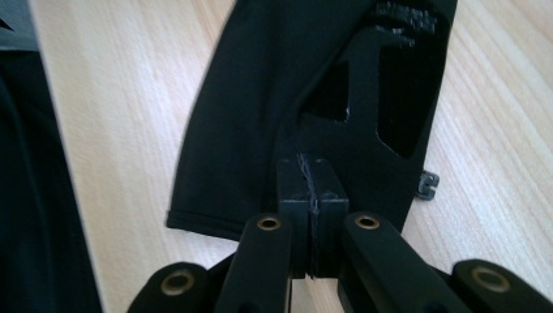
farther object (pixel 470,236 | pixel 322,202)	Pixel 470,236
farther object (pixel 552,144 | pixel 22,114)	Pixel 22,114
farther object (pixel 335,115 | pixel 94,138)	Pixel 94,138
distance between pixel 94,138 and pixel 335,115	11.3cm
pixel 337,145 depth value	9.7cm
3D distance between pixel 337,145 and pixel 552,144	9.5cm
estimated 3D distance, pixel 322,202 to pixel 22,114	23.4cm
